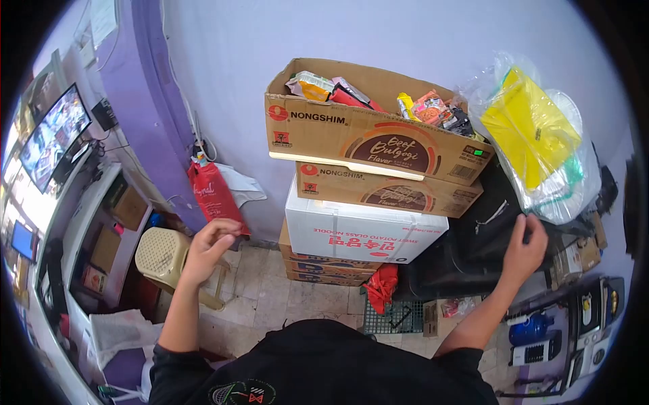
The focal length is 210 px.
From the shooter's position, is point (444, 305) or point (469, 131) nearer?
point (469, 131)

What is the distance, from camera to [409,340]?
113.2 centimetres

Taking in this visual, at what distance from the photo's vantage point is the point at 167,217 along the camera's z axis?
4.343 ft

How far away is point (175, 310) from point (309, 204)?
0.431m

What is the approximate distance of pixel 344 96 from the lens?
0.368 meters

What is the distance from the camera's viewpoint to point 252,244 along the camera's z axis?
1.480m

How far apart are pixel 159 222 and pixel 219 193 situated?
824 mm

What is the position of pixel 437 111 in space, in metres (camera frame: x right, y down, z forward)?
(0.317, -0.263, 0.466)

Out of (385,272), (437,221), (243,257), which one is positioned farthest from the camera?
(243,257)

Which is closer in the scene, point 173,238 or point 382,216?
point 382,216

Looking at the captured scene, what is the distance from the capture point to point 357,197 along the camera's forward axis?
553 mm

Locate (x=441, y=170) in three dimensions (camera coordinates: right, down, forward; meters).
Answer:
(0.283, -0.087, 0.431)

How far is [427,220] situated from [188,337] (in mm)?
678

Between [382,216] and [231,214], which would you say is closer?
[382,216]

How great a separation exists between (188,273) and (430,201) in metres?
0.594

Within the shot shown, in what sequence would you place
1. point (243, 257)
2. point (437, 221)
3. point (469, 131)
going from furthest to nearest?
1. point (243, 257)
2. point (437, 221)
3. point (469, 131)

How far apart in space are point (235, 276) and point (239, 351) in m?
0.552

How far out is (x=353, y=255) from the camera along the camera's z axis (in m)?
0.800

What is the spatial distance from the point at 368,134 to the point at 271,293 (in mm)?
1252

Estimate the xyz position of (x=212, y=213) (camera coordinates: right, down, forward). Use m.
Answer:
(-0.530, 0.033, 0.909)

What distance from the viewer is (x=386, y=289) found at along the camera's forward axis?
93.4cm

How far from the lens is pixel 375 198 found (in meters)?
0.553

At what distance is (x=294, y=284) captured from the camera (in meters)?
1.348
